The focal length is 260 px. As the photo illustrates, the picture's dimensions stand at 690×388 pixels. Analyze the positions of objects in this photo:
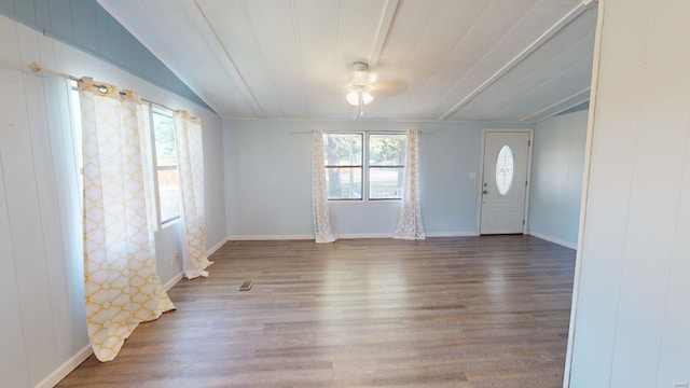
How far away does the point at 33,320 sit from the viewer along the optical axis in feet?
5.22

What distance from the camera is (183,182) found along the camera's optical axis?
3.18 metres

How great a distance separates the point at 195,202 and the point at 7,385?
221 centimetres

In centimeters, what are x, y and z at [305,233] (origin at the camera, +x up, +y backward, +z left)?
(-76, -509, 76)

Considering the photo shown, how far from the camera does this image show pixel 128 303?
2.22 metres

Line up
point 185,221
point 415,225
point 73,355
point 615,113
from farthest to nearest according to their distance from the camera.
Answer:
point 415,225
point 185,221
point 73,355
point 615,113

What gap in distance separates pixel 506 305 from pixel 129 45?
172 inches

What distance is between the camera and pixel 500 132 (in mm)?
5137

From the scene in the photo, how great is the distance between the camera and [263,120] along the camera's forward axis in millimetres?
4797

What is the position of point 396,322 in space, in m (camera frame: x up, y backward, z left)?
(-1.15, -2.36, -0.46)

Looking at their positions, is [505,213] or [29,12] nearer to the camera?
[29,12]

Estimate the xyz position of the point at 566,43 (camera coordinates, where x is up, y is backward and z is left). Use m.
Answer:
(1.44, -2.54, -2.13)

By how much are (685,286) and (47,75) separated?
345cm

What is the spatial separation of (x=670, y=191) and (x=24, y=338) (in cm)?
331

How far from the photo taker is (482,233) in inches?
209

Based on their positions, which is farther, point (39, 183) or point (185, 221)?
point (185, 221)

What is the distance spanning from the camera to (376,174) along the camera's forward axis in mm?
5098

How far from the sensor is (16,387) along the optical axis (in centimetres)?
148

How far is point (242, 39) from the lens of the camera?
7.88 feet

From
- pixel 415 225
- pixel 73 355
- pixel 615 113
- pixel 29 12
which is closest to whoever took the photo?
pixel 615 113

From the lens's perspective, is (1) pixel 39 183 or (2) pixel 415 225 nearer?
(1) pixel 39 183

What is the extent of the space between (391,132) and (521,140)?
257 cm

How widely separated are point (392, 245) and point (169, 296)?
329 cm
